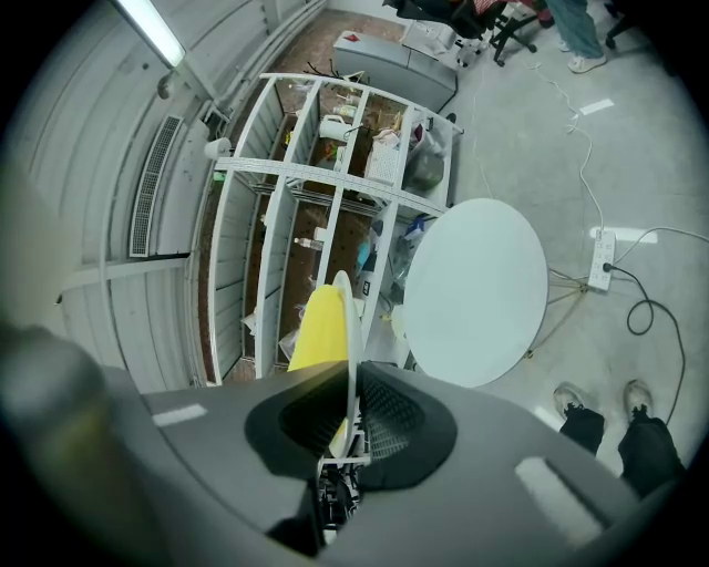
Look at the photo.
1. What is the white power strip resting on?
The power strip is on the grey floor.
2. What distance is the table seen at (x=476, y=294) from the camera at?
~326 millimetres
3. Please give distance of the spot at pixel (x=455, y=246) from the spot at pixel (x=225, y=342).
~1908 millimetres
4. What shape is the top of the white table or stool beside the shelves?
Its top is round.
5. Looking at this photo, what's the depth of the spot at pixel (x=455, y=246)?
~406 millimetres
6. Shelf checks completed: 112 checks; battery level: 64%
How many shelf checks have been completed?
112 checks
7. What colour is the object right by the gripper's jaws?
The object by the jaws is yellow.
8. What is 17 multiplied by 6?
It is 102.
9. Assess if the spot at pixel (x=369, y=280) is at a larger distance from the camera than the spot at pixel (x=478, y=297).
Yep
